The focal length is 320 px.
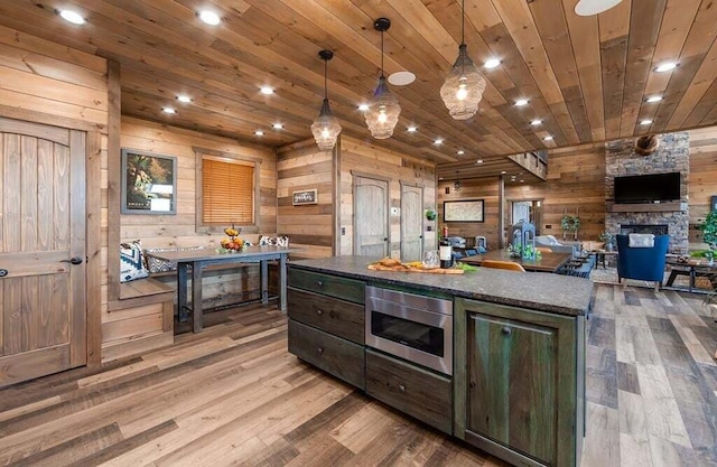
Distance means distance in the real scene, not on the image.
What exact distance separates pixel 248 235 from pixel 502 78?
4114 millimetres

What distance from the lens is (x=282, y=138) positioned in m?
5.04

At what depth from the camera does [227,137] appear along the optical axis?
492cm

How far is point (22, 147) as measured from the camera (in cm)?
241

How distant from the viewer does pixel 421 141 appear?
17.5ft

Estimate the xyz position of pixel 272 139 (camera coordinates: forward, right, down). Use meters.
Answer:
(5.10, -1.35, -1.49)

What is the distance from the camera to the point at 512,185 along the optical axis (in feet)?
39.1

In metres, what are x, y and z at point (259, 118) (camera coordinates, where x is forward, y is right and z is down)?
(4.13, -1.27, -1.48)

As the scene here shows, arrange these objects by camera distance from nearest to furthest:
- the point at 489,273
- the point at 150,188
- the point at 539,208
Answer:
the point at 489,273, the point at 150,188, the point at 539,208

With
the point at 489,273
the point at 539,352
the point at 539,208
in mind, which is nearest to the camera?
the point at 539,352

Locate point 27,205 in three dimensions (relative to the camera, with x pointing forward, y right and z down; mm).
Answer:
(2441, -2503, -212)

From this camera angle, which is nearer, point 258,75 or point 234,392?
point 234,392

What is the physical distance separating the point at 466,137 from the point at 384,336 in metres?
4.03

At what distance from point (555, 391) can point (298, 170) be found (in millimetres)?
4573

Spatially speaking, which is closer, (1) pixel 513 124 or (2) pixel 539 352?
(2) pixel 539 352

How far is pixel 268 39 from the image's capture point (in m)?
2.41

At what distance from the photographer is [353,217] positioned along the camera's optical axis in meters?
5.03

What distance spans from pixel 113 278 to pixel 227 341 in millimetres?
1181

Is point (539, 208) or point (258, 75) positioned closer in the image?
point (258, 75)

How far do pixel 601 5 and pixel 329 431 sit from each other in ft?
10.1

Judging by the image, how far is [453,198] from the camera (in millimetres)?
11867

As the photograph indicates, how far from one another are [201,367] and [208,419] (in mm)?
805

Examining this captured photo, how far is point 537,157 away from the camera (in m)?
9.38
